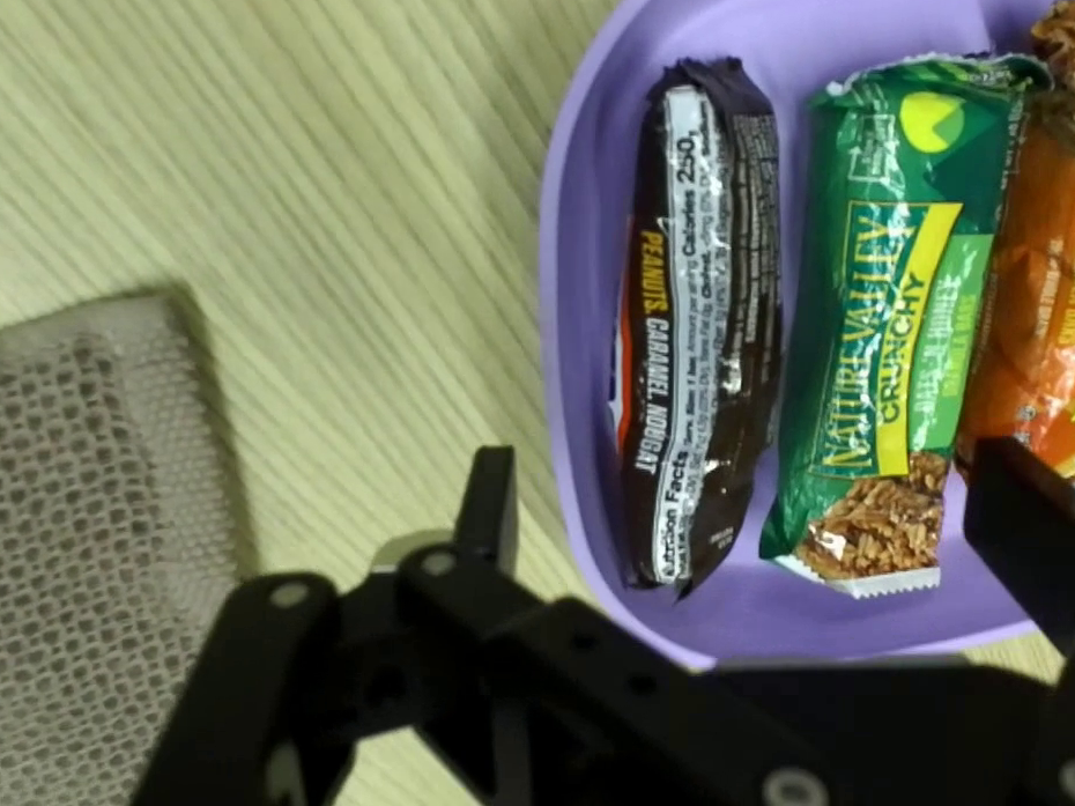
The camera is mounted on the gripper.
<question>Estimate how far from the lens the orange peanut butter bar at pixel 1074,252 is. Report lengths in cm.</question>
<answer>19.2 cm</answer>
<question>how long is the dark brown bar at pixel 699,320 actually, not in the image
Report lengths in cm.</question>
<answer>12.6 cm</answer>
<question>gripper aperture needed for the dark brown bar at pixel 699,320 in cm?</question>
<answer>3.7 cm</answer>
